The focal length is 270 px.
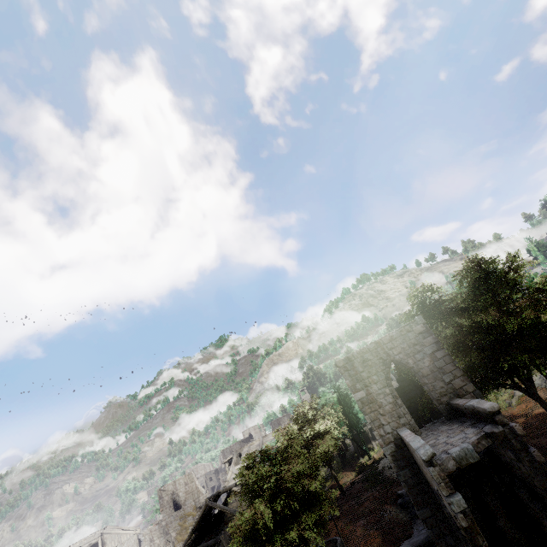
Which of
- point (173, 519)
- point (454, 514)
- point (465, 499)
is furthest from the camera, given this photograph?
point (173, 519)

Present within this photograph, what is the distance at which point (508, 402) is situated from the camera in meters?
23.4

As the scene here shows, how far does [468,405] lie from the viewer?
475 inches

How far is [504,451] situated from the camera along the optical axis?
1121 centimetres

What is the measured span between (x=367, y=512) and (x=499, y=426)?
15.0 m

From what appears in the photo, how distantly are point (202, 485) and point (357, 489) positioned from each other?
198ft

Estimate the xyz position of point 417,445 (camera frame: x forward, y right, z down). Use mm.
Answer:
(10203, 5373, 6425)

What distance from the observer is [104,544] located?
4775cm

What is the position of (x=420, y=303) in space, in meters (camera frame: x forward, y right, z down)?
(18.66, 10.00, 2.07)

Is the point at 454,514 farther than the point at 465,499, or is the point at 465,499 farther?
the point at 465,499

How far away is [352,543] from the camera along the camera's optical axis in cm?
1733

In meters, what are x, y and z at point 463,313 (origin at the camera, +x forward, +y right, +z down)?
(15.20, 10.57, 2.21)

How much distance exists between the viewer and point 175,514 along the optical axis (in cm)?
4512

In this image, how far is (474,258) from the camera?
17.6m

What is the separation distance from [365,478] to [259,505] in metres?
16.6

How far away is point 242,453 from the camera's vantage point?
3925cm

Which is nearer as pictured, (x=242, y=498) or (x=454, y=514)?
(x=454, y=514)

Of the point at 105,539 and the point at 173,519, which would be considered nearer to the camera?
the point at 173,519

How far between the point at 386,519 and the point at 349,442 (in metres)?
41.3

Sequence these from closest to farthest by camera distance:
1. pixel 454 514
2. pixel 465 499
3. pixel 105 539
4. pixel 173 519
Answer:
1. pixel 454 514
2. pixel 465 499
3. pixel 173 519
4. pixel 105 539

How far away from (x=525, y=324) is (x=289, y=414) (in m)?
68.3

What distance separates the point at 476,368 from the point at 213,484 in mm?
77022

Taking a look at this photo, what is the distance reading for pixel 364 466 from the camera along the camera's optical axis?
101 feet
